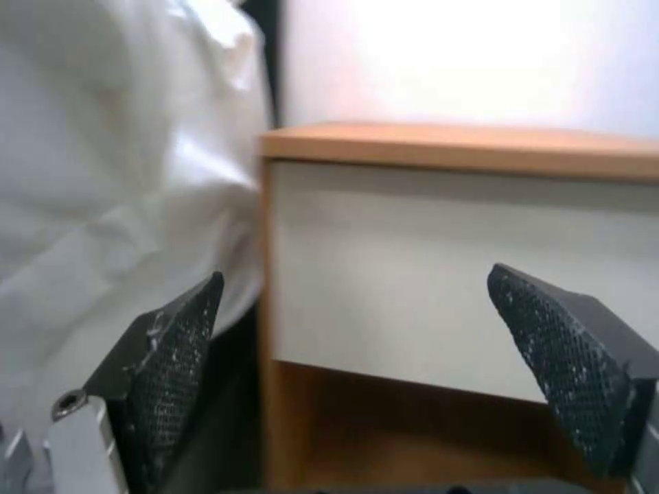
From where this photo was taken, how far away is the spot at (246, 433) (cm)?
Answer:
53.1 centimetres or so.
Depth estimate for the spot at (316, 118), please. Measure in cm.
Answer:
Close to 59.9 centimetres.
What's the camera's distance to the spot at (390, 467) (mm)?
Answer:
It's about 516 millimetres away.
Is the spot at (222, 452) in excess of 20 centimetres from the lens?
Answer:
yes
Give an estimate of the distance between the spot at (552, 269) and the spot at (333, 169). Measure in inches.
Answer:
It comes to 7.4 inches.
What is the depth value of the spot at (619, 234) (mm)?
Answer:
248 millimetres or so.
